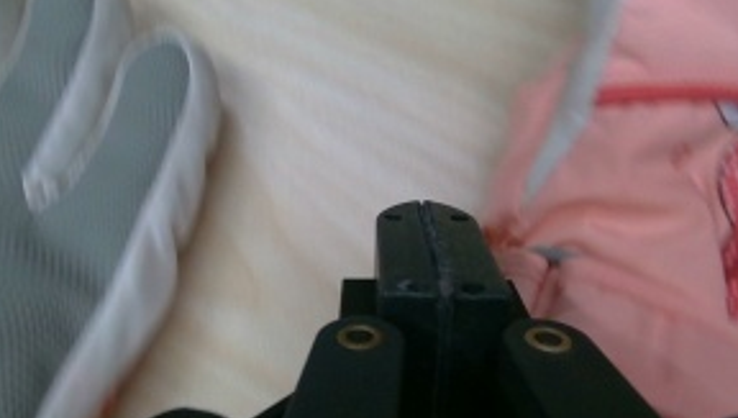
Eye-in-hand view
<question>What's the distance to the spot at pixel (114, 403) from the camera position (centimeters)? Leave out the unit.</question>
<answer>13.3</answer>
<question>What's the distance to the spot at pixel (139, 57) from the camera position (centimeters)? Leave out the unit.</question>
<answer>13.5</answer>
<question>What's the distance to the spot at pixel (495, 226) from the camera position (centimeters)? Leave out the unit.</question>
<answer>12.8</answer>
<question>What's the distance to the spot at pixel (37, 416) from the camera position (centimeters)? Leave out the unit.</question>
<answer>10.9</answer>
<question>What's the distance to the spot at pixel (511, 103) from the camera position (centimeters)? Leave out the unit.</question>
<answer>15.4</answer>
